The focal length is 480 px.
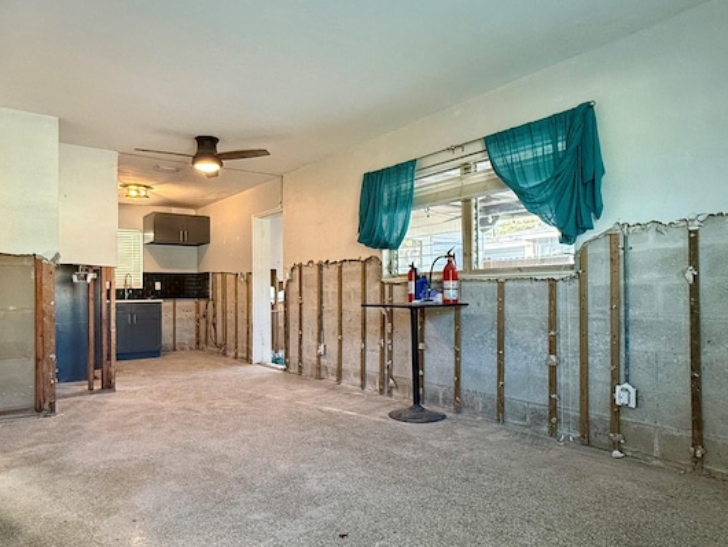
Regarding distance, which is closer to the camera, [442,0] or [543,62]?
[442,0]

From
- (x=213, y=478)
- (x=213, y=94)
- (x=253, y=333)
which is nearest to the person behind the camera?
(x=213, y=478)

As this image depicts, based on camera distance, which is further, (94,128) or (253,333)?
(253,333)

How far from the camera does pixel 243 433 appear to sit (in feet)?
12.0

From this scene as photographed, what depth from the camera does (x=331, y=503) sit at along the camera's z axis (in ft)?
8.02

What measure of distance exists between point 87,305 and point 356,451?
3.93 metres

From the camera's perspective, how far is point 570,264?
3636 mm

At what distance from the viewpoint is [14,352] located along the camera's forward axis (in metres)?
4.18

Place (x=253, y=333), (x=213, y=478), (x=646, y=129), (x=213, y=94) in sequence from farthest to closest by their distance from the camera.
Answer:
1. (x=253, y=333)
2. (x=213, y=94)
3. (x=646, y=129)
4. (x=213, y=478)

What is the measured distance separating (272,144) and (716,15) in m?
3.93

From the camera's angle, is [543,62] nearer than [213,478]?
No

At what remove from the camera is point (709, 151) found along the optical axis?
118 inches

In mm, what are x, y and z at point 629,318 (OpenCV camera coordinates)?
(1748, 298, 3295)

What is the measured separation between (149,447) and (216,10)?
114 inches

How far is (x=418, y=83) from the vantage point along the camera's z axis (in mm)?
3944

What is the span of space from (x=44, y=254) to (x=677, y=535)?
200 inches

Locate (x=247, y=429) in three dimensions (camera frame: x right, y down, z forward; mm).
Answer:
(-928, 1244, 3775)

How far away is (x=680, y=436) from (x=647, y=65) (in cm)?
235

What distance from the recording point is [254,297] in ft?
24.6

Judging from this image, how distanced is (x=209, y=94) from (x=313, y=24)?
1.40 m

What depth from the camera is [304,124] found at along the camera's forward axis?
4.80 meters

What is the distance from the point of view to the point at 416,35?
321 centimetres

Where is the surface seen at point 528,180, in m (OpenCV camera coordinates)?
(1.23, -0.70, 3.75)
